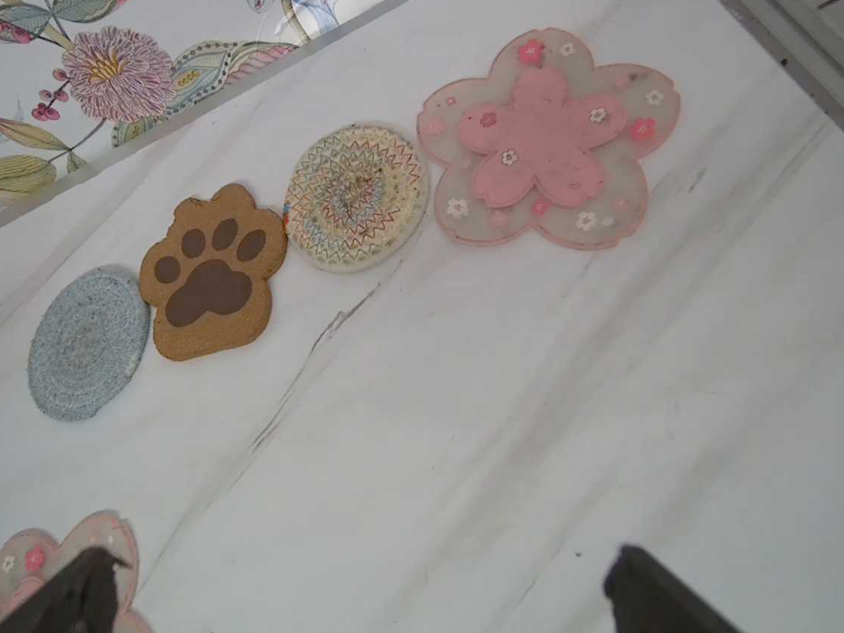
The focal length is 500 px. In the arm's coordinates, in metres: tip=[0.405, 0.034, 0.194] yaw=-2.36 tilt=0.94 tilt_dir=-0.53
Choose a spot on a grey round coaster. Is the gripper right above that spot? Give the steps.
Grey round coaster: pixel (88, 341)
Where the gripper would land: (469, 550)
Error right in the image ≈ -0.268 m
Error up in the image ≈ 0.130 m
Image right, in the arm's axes = (cos(yaw), sin(yaw)) = (cos(-2.36), sin(-2.36)) = (-0.710, -0.704)
Image up, in the arm's axes = (-sin(yaw), cos(yaw)) = (0.704, -0.710)
Move = error right · image right + error up · image up = -0.268 · (-0.710, -0.704) + 0.130 · (0.704, -0.710) = (0.282, 0.096) m
Target = tip + move = (0.405, 0.034) + (0.282, 0.096) = (0.687, 0.130) m
Distance to move = √(0.282² + 0.096²) = 0.298 m
Lined up (within 0.02 m)? 0.298 ≥ 0.02, so no
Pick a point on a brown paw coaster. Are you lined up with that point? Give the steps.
Brown paw coaster: pixel (212, 274)
Where the gripper would land: (469, 550)
Error right in the image ≈ -0.163 m
Error up in the image ≈ 0.164 m
Image right, in the arm's axes = (cos(yaw), sin(yaw)) = (cos(-2.36), sin(-2.36)) = (-0.710, -0.704)
Image up, in the arm's axes = (-sin(yaw), cos(yaw)) = (0.704, -0.710)
Move = error right · image right + error up · image up = -0.163 · (-0.710, -0.704) + 0.164 · (0.704, -0.710) = (0.231, -0.002) m
Target = tip + move = (0.405, 0.034) + (0.231, -0.002) = (0.636, 0.032) m
Distance to move = √(0.231² + (-0.002)²) = 0.231 m
Lined up (within 0.02 m)? 0.231 ≥ 0.02, so no
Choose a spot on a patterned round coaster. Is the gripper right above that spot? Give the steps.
Patterned round coaster: pixel (358, 199)
Where the gripper would land: (469, 550)
Error right in the image ≈ -0.054 m
Error up in the image ≈ 0.198 m
Image right, in the arm's axes = (cos(yaw), sin(yaw)) = (cos(-2.36), sin(-2.36)) = (-0.710, -0.704)
Image up, in the arm's axes = (-sin(yaw), cos(yaw)) = (0.704, -0.710)
Move = error right · image right + error up · image up = -0.054 · (-0.710, -0.704) + 0.198 · (0.704, -0.710) = (0.178, -0.103) m
Target = tip + move = (0.405, 0.034) + (0.178, -0.103) = (0.583, -0.069) m
Distance to move = √(0.178² + (-0.103)²) = 0.206 m
Lined up (within 0.02 m)? 0.206 ≥ 0.02, so no
